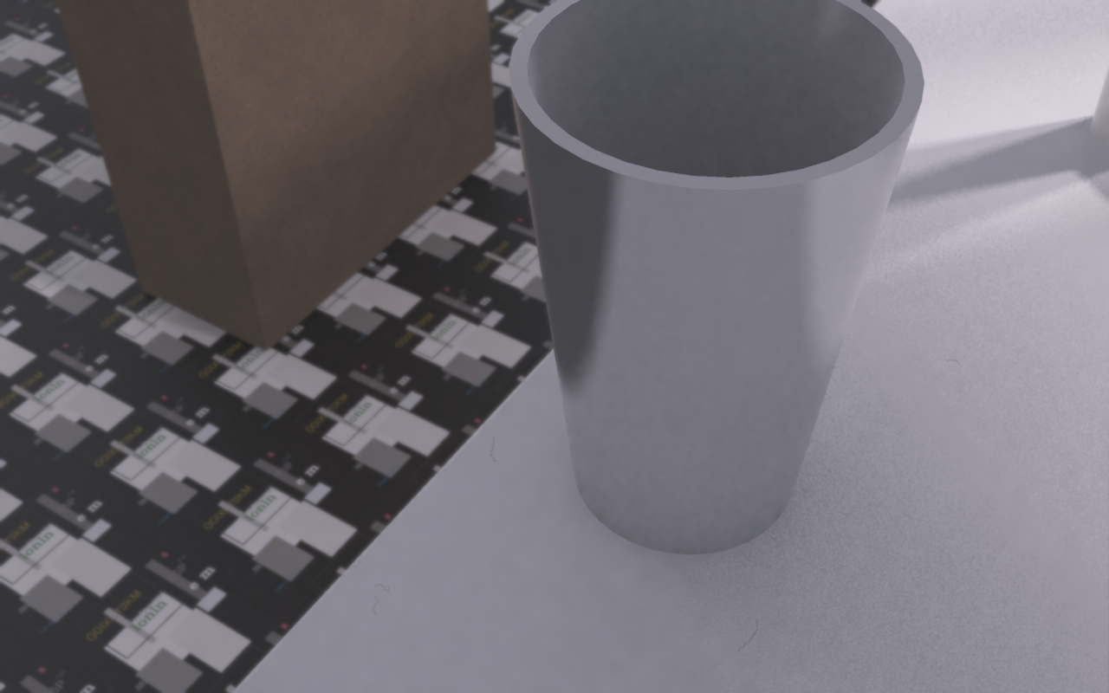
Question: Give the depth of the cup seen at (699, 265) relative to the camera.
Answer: Approximately 20.8 centimetres.

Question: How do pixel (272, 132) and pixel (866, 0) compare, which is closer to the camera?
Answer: Closer: pixel (272, 132)

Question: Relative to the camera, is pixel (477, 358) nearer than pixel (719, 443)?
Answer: No

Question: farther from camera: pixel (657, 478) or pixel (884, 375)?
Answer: Pixel (884, 375), by depth.

